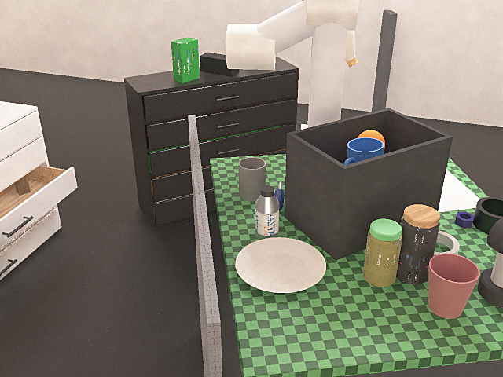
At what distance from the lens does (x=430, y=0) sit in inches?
130.66

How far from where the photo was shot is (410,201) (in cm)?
121.5

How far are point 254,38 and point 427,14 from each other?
7.879ft

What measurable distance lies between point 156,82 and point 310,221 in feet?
4.36

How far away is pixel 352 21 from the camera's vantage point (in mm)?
1278

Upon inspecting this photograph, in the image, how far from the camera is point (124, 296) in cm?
210.3

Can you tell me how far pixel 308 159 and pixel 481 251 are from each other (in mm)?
433

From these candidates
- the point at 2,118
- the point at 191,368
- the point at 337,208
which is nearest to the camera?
the point at 337,208

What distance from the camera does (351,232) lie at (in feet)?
3.79

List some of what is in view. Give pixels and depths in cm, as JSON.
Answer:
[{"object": "plate", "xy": [280, 265], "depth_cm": 115.0}, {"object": "cup", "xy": [449, 292], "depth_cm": 97.8}]

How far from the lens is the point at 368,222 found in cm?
117.0

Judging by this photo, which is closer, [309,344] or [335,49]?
[309,344]

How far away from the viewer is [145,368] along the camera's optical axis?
179.3 cm

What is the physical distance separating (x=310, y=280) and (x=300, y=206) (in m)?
0.21

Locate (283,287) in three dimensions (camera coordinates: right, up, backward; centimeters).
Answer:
(6.3, -19.4, -107.8)

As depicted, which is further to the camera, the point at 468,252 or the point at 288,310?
the point at 468,252

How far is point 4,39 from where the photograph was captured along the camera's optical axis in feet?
14.71

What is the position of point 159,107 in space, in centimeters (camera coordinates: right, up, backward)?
(-38.0, 33.2, -225.7)
